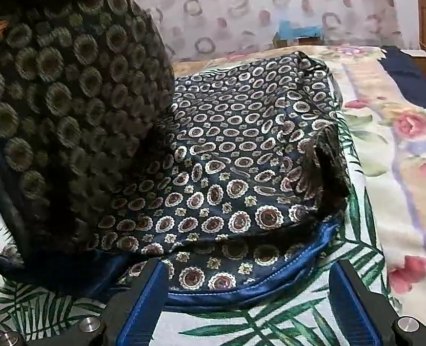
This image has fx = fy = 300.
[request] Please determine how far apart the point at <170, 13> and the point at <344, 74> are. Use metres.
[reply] Approximately 1.512 m.
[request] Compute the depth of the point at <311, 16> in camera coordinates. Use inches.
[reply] I'd say 71.7 in.
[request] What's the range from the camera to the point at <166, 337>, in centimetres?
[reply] 15.0 cm or so.
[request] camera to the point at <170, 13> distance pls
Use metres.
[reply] 1.996 m.
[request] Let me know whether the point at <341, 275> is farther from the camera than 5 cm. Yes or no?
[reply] Yes
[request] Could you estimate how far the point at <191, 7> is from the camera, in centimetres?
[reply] It's roughly 195.3 cm from the lens.
